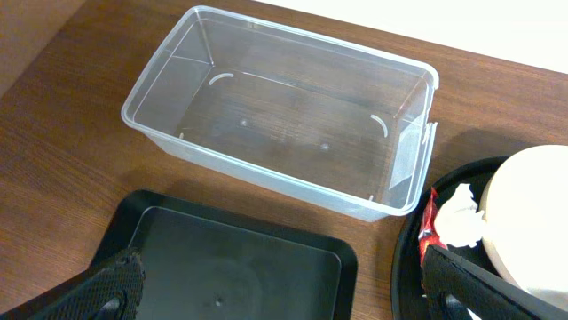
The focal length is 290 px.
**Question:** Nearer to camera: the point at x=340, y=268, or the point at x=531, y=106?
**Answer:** The point at x=340, y=268 is closer.

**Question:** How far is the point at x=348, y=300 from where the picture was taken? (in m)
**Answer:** I'd estimate 0.299 metres.

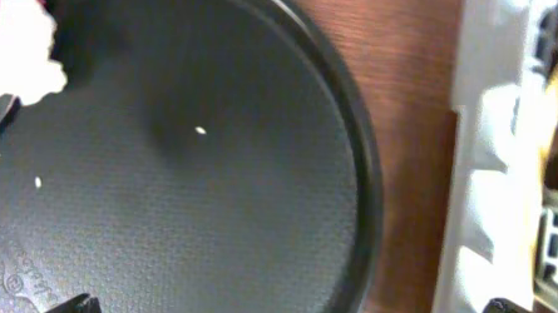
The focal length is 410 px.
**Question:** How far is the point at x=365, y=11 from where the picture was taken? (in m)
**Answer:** I'd estimate 0.278 metres.

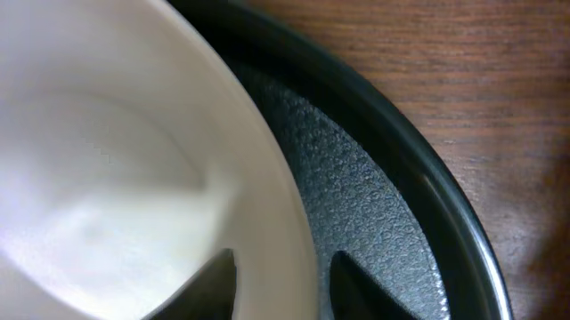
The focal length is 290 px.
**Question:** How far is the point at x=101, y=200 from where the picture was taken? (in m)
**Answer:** I'd estimate 0.131 metres.

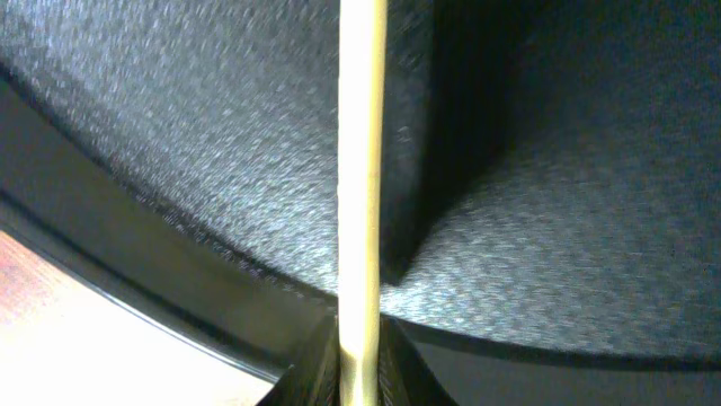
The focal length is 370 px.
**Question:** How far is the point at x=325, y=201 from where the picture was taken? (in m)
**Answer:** I'd estimate 0.094 metres.

